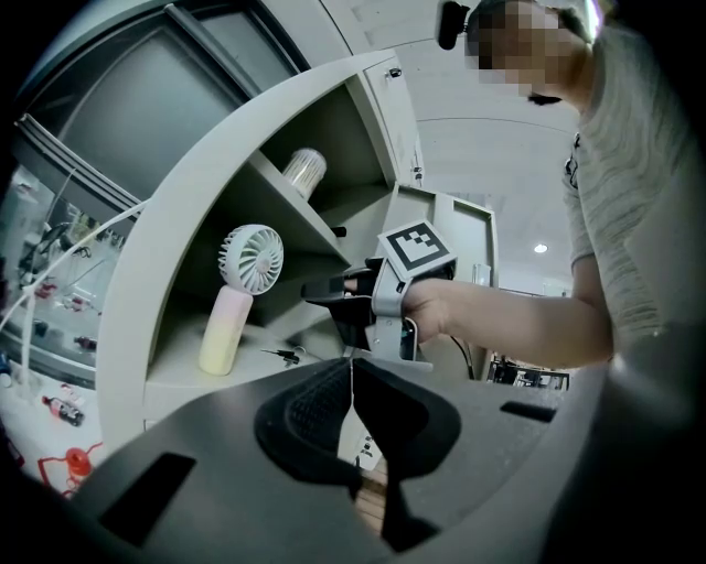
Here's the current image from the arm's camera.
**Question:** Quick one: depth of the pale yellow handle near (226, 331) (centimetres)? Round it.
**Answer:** 11 cm

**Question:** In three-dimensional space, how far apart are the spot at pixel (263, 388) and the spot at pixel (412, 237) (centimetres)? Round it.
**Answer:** 18 cm

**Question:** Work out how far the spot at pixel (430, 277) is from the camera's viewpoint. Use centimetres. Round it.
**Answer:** 17 cm

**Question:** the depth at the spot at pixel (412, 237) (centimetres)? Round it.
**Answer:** 17 cm

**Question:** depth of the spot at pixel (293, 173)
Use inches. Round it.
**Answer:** 8 in

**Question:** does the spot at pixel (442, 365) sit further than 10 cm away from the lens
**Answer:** yes

